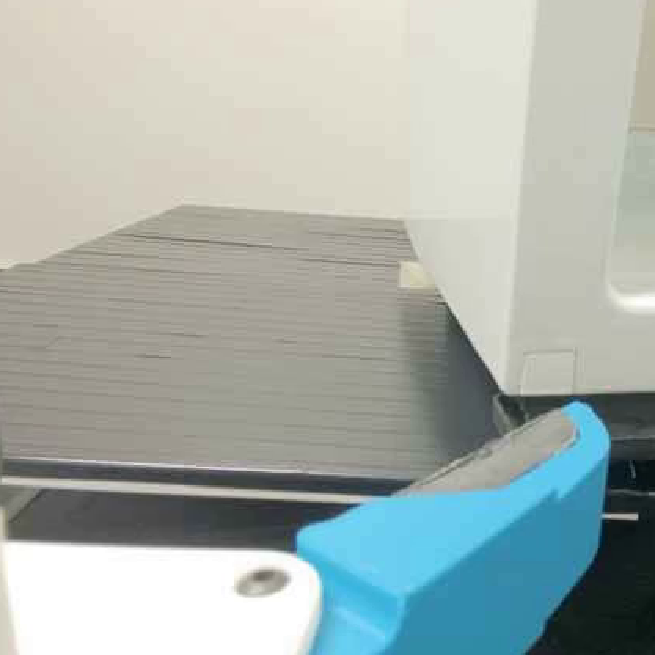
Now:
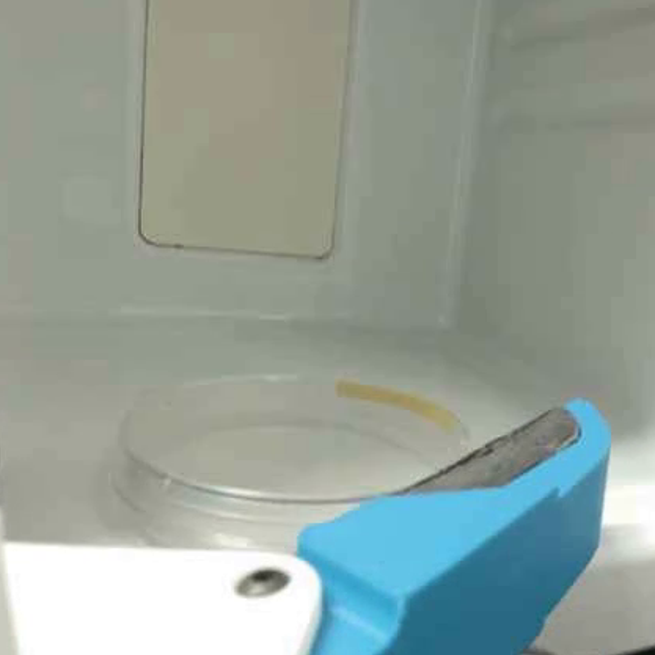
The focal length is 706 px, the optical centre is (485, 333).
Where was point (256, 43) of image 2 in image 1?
out of view
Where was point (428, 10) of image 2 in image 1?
out of view
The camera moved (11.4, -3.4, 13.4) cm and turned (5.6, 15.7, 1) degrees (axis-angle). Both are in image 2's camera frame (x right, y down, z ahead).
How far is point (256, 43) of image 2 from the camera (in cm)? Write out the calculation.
In image 1: out of view, so can't triangulate
Estimated depth ≈ 35.3 cm
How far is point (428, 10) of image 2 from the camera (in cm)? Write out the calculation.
In image 1: out of view, so can't triangulate
Estimated depth ≈ 38.1 cm
